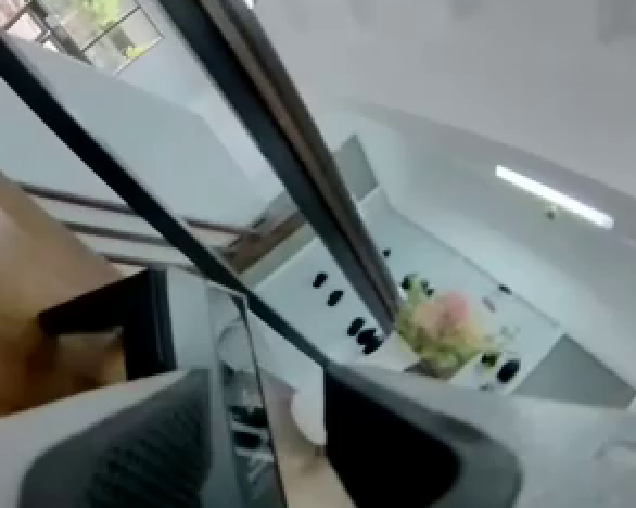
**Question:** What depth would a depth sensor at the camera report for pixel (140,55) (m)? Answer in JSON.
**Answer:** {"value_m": 5.39}

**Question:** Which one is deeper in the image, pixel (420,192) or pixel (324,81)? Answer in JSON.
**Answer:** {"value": "pixel (420,192)"}

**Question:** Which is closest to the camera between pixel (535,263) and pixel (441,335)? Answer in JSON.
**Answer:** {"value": "pixel (441,335)"}

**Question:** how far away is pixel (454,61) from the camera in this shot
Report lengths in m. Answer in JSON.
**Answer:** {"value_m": 2.57}

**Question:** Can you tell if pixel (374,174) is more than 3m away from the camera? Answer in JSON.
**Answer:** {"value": true}

